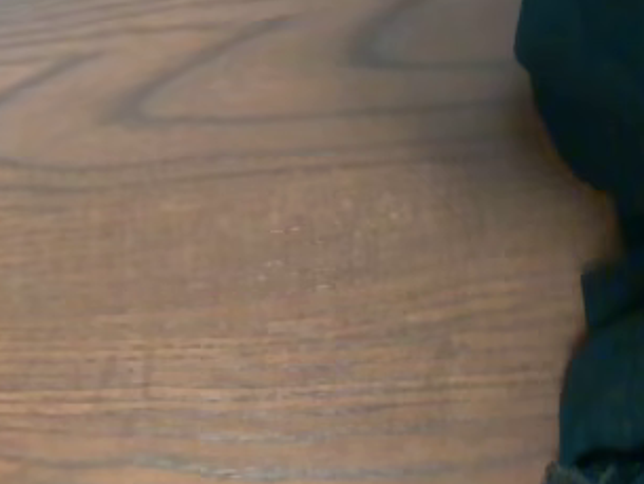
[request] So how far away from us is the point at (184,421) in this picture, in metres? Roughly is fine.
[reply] 0.32 metres
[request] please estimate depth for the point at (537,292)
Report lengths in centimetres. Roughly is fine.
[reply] 32 centimetres
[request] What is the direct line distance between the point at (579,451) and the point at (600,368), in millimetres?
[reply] 33 millimetres
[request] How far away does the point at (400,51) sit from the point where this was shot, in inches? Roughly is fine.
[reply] 14 inches
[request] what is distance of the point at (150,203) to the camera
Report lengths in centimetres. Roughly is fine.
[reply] 36 centimetres
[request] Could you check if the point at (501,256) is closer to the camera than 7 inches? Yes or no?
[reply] no
